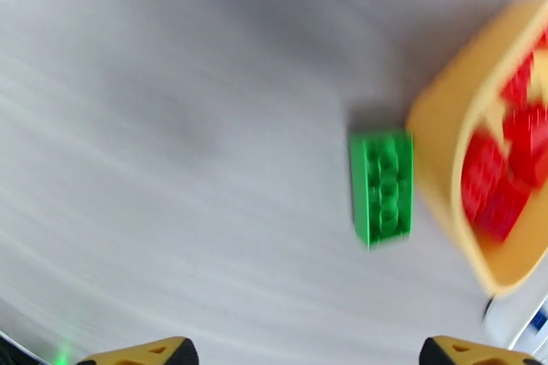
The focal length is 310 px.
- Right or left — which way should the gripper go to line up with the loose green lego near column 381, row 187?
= right
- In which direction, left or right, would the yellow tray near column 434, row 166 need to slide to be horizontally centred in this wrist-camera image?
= left
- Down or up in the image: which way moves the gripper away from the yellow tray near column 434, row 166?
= down
